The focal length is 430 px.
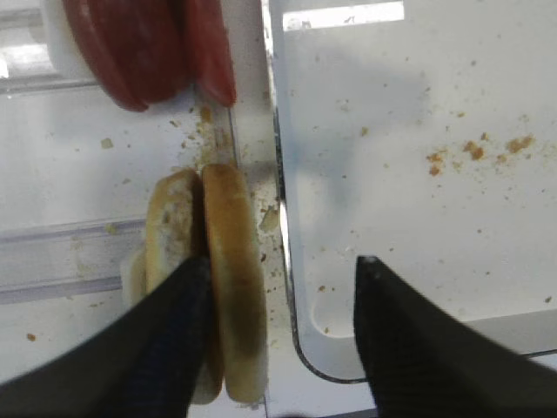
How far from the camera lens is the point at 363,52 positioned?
0.21 m

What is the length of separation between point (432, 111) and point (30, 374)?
0.658 ft

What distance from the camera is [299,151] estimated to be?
213 mm

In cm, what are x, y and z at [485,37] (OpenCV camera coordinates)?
(10.0, -7.4, 21.0)

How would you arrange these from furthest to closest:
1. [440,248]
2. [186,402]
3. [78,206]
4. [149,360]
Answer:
1. [440,248]
2. [78,206]
3. [186,402]
4. [149,360]

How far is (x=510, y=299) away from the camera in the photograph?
0.796ft

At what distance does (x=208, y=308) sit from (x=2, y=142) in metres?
0.15

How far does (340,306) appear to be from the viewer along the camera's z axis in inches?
9.18

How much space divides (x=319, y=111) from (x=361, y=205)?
0.05 m

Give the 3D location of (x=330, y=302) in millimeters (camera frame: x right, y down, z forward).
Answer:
(28, 62, 232)

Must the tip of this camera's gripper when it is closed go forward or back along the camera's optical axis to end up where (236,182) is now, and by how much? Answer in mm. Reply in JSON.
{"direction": "forward", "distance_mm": 22}

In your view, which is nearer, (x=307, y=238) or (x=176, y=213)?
(x=176, y=213)

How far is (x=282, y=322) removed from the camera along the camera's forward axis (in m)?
0.23

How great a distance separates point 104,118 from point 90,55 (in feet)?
0.20

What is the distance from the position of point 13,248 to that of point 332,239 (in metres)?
0.16

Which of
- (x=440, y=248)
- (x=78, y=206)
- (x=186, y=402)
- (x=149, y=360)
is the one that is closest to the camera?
(x=149, y=360)

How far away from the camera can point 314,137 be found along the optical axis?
21.2cm

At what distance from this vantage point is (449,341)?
0.243 feet

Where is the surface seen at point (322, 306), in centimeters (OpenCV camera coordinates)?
(2.3, 6.4, 23.2)

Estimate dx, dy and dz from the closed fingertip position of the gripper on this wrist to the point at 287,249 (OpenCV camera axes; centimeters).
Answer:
(0.3, 0.2, 8.6)

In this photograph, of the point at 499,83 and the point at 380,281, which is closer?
the point at 380,281

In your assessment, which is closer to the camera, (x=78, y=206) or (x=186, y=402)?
(x=186, y=402)

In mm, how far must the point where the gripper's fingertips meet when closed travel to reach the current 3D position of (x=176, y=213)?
45

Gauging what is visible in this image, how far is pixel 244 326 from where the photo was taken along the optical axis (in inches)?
5.12

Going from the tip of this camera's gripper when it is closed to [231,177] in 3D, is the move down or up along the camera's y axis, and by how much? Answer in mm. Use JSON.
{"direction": "up", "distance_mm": 32}

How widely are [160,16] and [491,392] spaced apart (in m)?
0.15

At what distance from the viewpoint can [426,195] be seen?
22.4 cm
